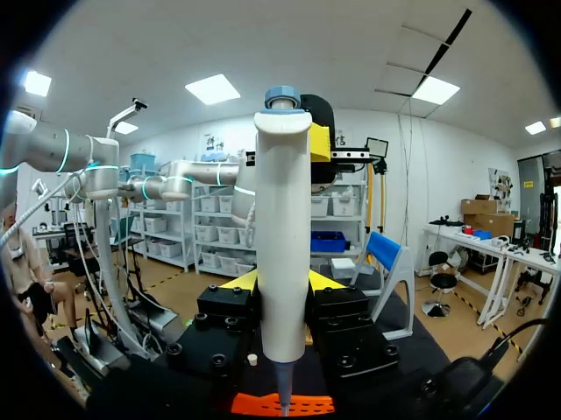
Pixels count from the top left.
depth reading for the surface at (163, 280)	2.1 metres
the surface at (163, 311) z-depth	0.9 metres
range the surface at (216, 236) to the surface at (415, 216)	3.1 metres
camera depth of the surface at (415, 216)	2.4 metres
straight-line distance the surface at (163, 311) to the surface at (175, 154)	3.1 metres
